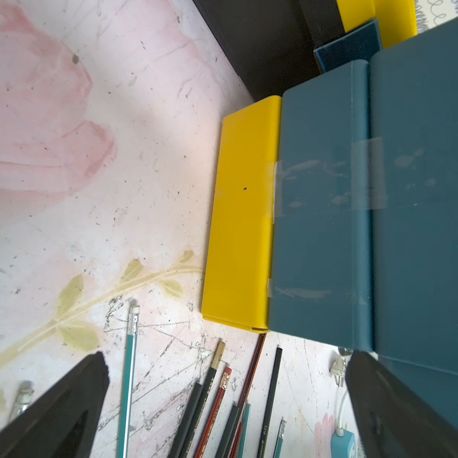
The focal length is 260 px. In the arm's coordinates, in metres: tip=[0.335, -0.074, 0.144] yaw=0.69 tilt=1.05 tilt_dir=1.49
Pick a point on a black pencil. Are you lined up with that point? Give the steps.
Black pencil: pixel (279, 350)
Going straight down, the gripper lands at: (83, 329)
Gap right in the image ≈ 0.270 m
Gap up in the image ≈ -0.062 m
Image right, in the arm's axes = (cos(yaw), sin(yaw)) = (cos(0.69), sin(0.69)) = (0.771, 0.637)
Image up, in the arm's axes = (-sin(yaw), cos(yaw)) = (-0.637, 0.771)
Move = gap right * image right + gap up * image up = 0.270 * (0.771, 0.637) + (-0.062) * (-0.637, 0.771) = (0.248, 0.124) m
Target = tip + move = (0.335, -0.074) + (0.248, 0.124) = (0.583, 0.050) m
Distance to move = sqrt(0.248^2 + 0.124^2) = 0.277 m
Lined up (within 0.02 m)? 0.277 >= 0.02, so no
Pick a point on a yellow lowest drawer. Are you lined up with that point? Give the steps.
Yellow lowest drawer: pixel (241, 233)
Going straight down, the gripper lands at: (83, 329)
Gap right in the image ≈ 0.106 m
Gap up in the image ≈ 0.069 m
Image right, in the arm's axes = (cos(yaw), sin(yaw)) = (cos(0.69), sin(0.69)) = (0.771, 0.637)
Image up, in the arm's axes = (-sin(yaw), cos(yaw)) = (-0.637, 0.771)
Move = gap right * image right + gap up * image up = 0.106 * (0.771, 0.637) + 0.069 * (-0.637, 0.771) = (0.038, 0.121) m
Target = tip + move = (0.335, -0.074) + (0.038, 0.121) = (0.373, 0.047) m
Distance to move = sqrt(0.038^2 + 0.121^2) = 0.127 m
Lined up (within 0.02 m)? 0.127 >= 0.02, so no
